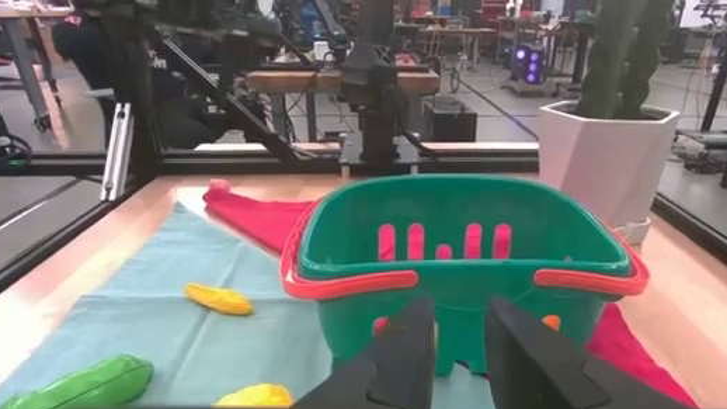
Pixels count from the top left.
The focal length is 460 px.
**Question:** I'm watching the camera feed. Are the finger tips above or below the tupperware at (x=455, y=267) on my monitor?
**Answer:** below

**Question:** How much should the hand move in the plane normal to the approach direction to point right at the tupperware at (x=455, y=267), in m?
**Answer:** 0.014 m to the right, then 0.044 m down

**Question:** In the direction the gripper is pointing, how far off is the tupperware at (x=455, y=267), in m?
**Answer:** 0.143 m

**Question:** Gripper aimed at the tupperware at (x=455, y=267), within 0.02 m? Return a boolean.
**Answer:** false

